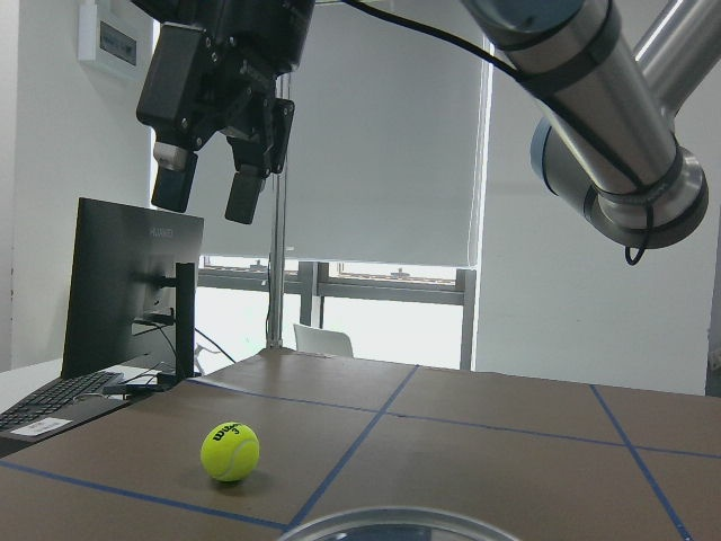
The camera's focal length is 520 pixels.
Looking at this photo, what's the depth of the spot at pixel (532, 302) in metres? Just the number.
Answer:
2.4
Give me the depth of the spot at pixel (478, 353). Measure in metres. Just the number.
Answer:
2.5
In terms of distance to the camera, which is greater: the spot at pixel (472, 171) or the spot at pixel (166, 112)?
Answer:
spot at pixel (472, 171)
